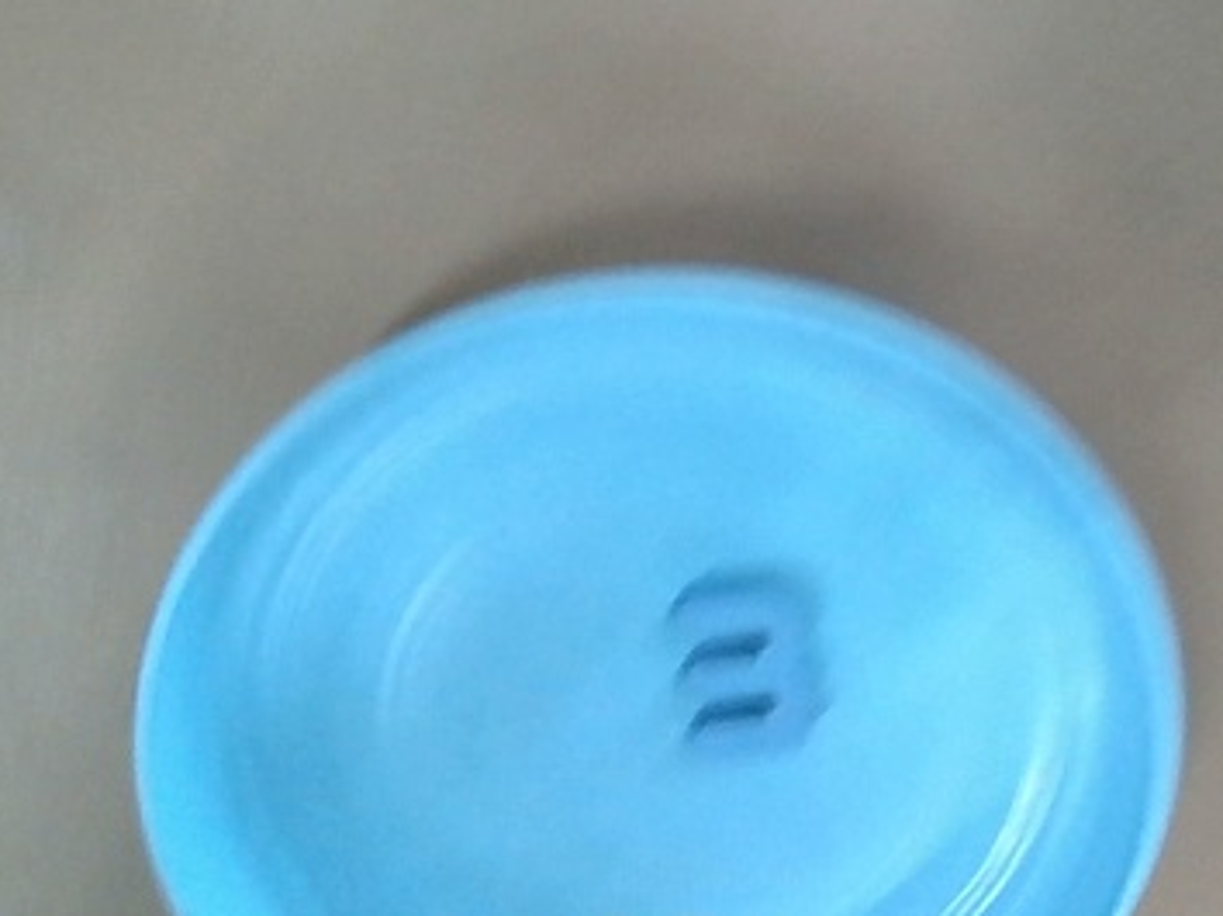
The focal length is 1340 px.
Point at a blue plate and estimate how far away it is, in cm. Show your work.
Pixel: (654, 596)
Edges: (138, 700), (1181, 674)
Apparent size = √((1181 - 138)² + (700 - 674)²) = 1043 px
Real size ≈ 19.2 cm
Distance = focal length × real size / apparent size = 1340 × 19.2 / 1043 = 24.7 cm
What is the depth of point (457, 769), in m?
0.273
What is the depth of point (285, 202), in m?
0.234
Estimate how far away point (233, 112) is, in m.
0.228
